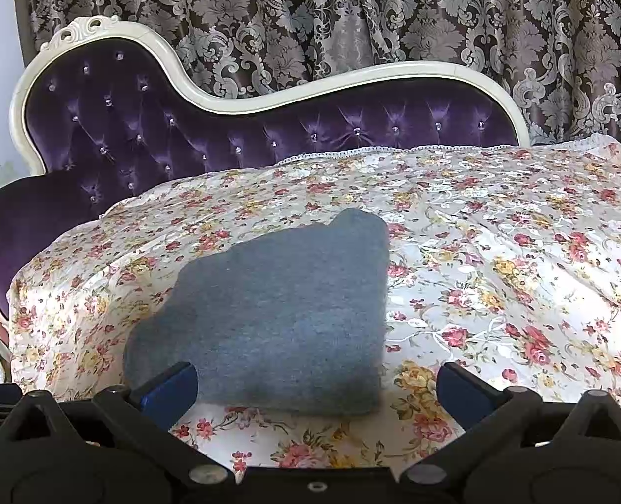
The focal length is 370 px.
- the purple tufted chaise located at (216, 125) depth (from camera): 83.2 cm
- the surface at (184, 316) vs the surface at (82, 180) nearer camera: the surface at (184, 316)
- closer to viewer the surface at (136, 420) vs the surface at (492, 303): the surface at (136, 420)
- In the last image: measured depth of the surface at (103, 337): 35.7 cm
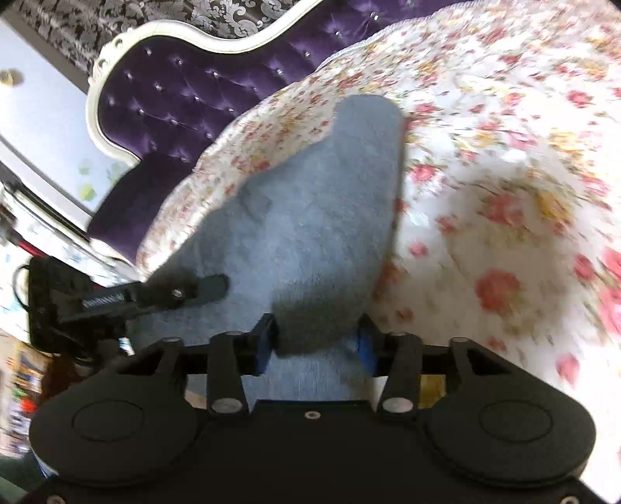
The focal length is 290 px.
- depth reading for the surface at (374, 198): 17.8 cm
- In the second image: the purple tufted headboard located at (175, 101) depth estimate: 68.3 cm
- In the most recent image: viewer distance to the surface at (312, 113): 40.3 cm
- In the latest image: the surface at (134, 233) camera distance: 67.8 cm
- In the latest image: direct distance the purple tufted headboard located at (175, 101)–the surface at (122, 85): 20.1 cm
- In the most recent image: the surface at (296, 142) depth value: 37.7 cm
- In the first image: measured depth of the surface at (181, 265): 46.7 cm
